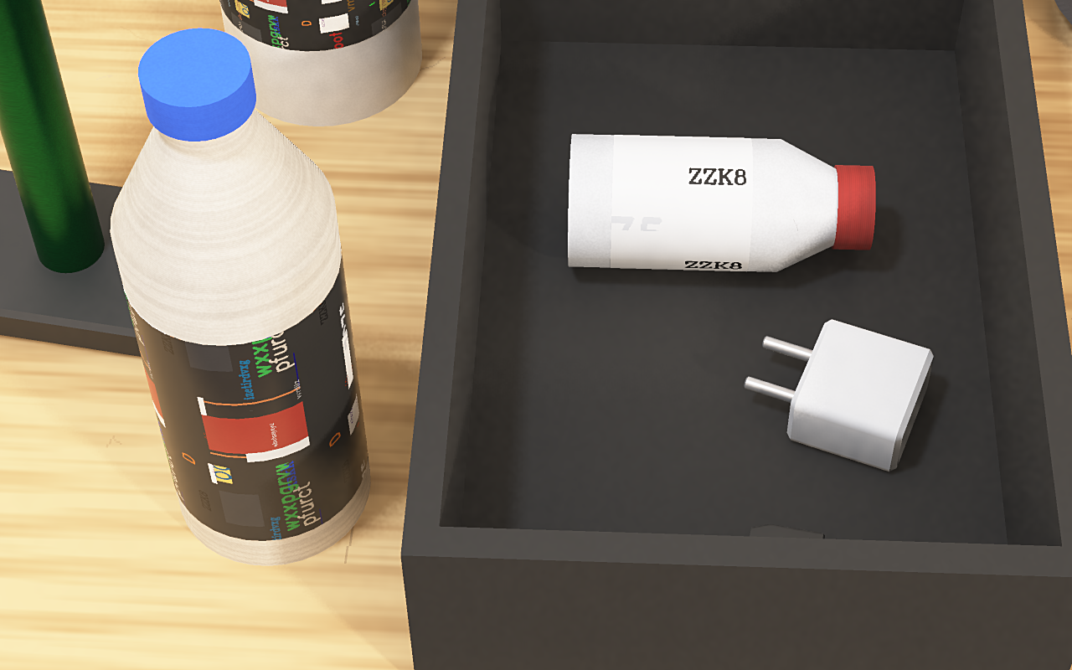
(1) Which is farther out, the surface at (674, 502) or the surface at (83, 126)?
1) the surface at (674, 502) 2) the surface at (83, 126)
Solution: 2)
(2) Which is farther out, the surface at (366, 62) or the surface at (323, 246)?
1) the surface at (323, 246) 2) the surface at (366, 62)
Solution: 2)
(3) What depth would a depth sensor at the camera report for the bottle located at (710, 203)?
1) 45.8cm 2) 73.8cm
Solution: 2)
